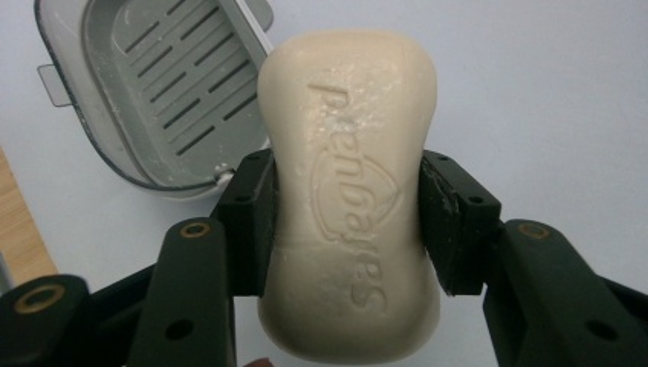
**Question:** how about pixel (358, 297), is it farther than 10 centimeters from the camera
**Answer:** no

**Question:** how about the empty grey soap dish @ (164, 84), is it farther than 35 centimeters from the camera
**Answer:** no

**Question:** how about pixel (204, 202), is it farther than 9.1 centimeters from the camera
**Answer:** yes

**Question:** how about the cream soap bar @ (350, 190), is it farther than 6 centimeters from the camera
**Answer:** yes

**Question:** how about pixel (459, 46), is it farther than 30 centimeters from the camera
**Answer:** no

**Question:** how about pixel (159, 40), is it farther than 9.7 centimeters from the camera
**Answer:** yes

